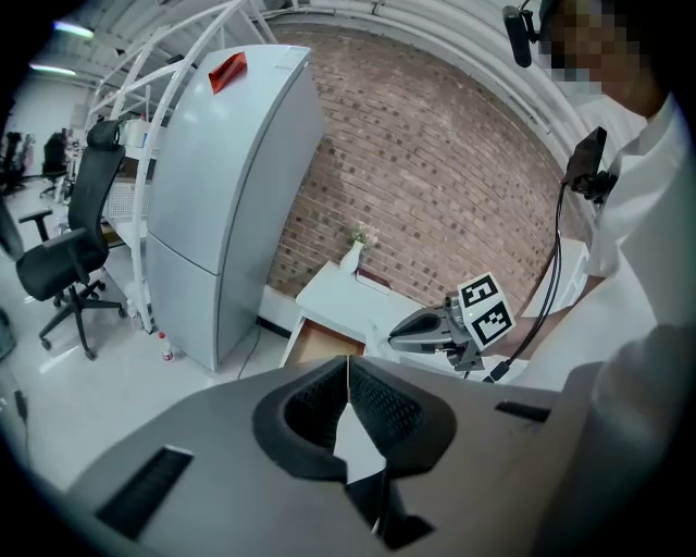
(1) So how far is the spot at pixel x=335, y=134 from the spot at pixel x=315, y=238?
a. 225 mm
b. 407 mm
c. 738 mm
Solution: c
(2) Let me know the depth of the spot at pixel x=439, y=198.
a. 1003 mm
b. 555 mm
c. 1811 mm
Solution: a
(3) What distance is the spot at pixel x=438, y=214 from the camera at?
a. 1038 mm
b. 729 mm
Solution: a
(4) Depth reading at the spot at pixel x=271, y=209?
a. 445 mm
b. 752 mm
Solution: b
